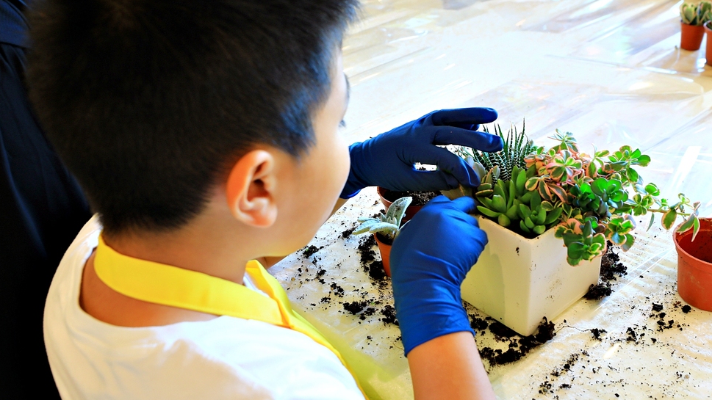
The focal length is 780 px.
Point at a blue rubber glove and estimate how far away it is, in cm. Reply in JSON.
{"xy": [433, 268], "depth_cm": 68.7}
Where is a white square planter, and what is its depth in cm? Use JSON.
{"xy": [525, 277], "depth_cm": 71.2}
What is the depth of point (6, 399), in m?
0.650
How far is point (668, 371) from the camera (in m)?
0.697
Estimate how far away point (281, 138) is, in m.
0.534
